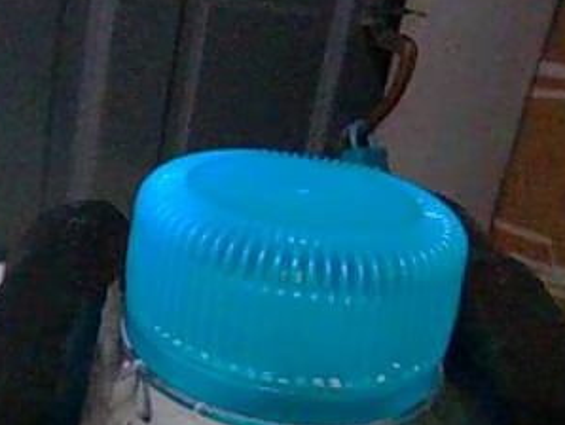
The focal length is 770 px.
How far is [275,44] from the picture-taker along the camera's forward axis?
719 millimetres

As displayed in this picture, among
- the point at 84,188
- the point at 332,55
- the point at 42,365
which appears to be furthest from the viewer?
the point at 332,55

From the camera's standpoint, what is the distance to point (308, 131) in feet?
2.642

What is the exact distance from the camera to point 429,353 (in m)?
0.067

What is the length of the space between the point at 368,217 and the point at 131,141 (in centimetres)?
55.7

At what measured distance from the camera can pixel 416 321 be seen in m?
0.065

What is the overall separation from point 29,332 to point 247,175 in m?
0.025

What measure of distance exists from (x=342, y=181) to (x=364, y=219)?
0.010 metres

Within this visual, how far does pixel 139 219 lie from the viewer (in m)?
0.069

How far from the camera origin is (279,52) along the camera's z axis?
729 millimetres

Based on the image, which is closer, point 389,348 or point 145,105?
point 389,348

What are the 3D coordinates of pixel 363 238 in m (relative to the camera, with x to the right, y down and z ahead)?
(0.006, 0.002, 0.064)

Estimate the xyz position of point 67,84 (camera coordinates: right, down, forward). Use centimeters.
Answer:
(-15.7, -9.3, 54.3)

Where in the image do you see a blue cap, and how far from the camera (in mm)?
(296,279), 60 mm

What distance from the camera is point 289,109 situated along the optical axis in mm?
768

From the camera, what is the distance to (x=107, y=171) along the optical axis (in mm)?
598

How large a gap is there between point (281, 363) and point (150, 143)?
0.579m

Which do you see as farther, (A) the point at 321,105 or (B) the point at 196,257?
(A) the point at 321,105
